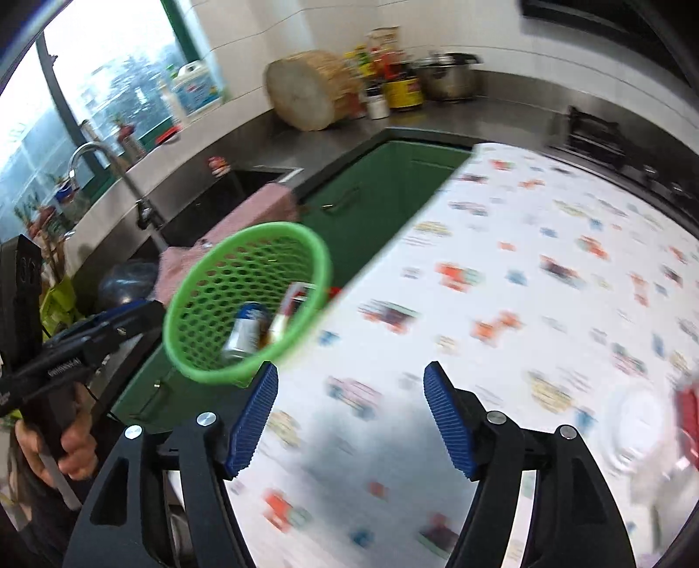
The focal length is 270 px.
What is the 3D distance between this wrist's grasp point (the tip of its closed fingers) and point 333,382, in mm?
119

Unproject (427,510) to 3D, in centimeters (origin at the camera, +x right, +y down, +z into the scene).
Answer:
(5.9, 16.1, 15.0)

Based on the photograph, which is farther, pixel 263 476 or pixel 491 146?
pixel 491 146

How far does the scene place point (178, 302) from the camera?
1.224ft

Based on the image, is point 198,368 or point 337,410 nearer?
point 337,410

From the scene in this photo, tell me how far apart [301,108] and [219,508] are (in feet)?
3.220

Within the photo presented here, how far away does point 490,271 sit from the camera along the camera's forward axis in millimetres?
263

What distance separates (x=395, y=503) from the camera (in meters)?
0.160

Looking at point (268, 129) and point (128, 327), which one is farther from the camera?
point (268, 129)

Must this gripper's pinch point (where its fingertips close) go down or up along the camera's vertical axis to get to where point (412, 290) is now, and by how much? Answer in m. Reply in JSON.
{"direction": "up", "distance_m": 0.044}

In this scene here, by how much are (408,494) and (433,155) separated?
745 mm

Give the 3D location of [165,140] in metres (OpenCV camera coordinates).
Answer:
(-0.625, -0.538, 0.642)

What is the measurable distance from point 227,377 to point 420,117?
83.2cm

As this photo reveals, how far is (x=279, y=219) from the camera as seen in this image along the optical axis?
1.767 ft

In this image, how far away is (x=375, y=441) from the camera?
0.645 feet

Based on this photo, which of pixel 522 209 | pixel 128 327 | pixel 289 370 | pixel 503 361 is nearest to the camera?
pixel 128 327

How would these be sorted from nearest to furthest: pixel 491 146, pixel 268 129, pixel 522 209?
1. pixel 522 209
2. pixel 491 146
3. pixel 268 129

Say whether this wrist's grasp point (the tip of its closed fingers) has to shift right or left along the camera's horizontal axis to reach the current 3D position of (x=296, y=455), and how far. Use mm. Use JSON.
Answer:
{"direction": "left", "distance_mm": 46}

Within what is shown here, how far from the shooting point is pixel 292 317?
0.404 m

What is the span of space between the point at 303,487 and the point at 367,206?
71.2 centimetres

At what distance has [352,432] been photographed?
0.677 feet

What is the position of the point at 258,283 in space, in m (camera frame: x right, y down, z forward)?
(-0.171, -0.027, 0.492)

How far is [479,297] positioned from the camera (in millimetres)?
250

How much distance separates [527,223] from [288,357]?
1.115 feet

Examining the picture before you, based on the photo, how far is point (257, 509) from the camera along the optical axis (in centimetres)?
17.5

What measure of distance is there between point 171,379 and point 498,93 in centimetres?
138.9

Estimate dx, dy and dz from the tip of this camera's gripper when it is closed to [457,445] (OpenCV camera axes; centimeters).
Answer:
(3.5, 1.3, -5.5)
